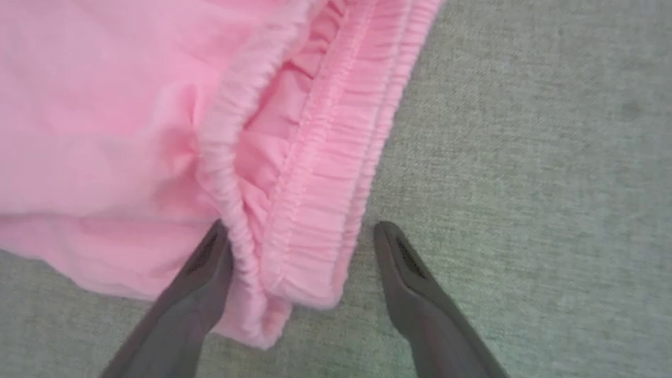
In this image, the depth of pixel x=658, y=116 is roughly 107 mm.
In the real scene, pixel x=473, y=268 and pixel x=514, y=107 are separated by 48 mm, point to point.
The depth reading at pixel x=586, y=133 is 106 mm.
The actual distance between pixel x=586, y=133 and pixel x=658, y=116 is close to 21 mm.
